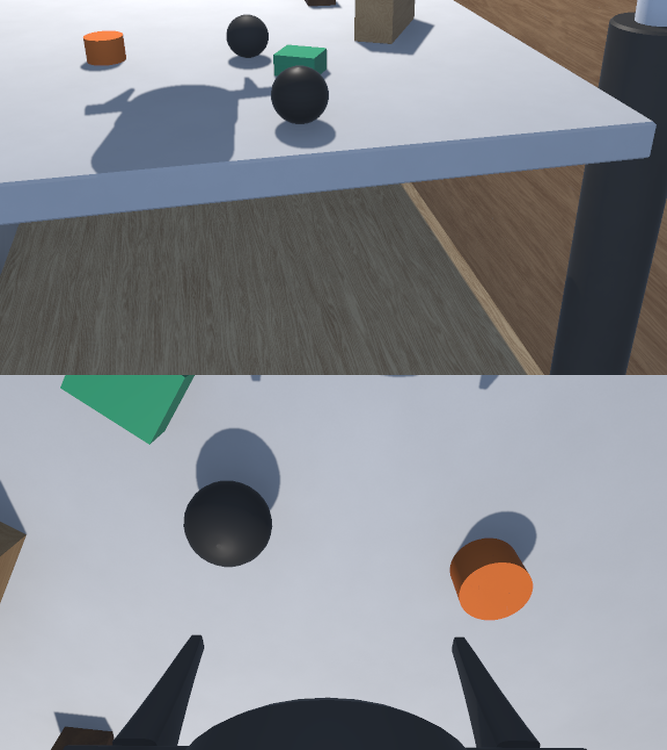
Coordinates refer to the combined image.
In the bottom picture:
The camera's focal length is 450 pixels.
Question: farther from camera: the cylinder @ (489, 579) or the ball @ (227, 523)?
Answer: The cylinder.

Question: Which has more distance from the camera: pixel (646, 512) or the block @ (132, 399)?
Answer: Pixel (646, 512).

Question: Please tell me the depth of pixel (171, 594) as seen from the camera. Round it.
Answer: 26 centimeters.

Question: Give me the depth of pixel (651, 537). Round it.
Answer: 23 centimeters.

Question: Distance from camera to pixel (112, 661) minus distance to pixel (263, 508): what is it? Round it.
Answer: 9 centimeters.

